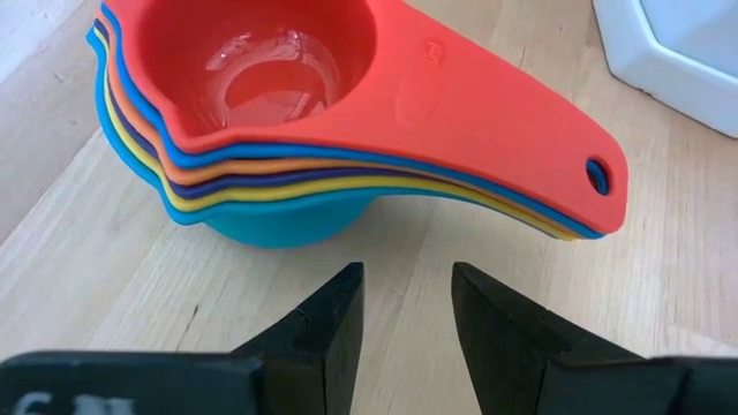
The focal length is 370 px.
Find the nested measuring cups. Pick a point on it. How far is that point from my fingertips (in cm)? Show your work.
Where the fingertips would meet: at (406, 276), depth: about 11.0 cm
Nested measuring cups: at (345, 127), depth: about 8.0 cm
Ahead = object depth - fingertip depth = 8.0 - 11.0 = -3.0 cm
Right of the fingertips: about -1.6 cm
Down from the fingertips: about -3.7 cm
Straight-line distance = sqrt(ahead^2 + right^2 + down^2) = sqrt((-3.0)^2 + (-1.6)^2 + (-3.7)^2) = 5.0 cm
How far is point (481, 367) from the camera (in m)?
0.08
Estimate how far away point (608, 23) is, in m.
0.19
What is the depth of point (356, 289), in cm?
8.7
